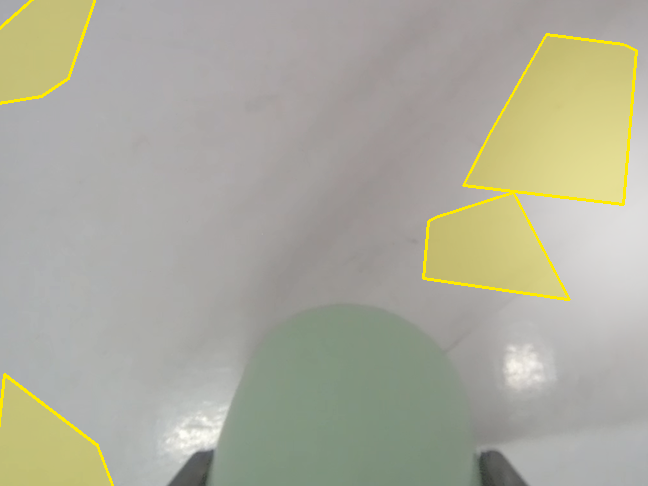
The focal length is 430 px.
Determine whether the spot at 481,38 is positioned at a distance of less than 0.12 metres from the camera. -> yep
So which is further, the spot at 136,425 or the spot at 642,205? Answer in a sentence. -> From the camera's viewpoint, the farther of the spot at 136,425 and the spot at 642,205 is the spot at 136,425.
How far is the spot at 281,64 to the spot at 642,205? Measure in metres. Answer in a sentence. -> The distance of the spot at 281,64 from the spot at 642,205 is about 0.076 metres.
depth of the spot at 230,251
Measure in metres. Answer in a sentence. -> The z-distance from the camera to the spot at 230,251 is 0.098 metres.
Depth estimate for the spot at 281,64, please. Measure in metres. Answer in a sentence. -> The depth of the spot at 281,64 is 0.086 metres.
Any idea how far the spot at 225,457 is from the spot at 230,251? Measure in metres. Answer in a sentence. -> Going straight from the spot at 225,457 to the spot at 230,251 covers 0.039 metres.
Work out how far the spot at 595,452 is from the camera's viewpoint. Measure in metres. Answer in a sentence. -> The z-distance from the camera to the spot at 595,452 is 0.098 metres.
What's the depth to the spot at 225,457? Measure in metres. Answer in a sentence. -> By my estimate, the spot at 225,457 is 0.080 metres from the camera.
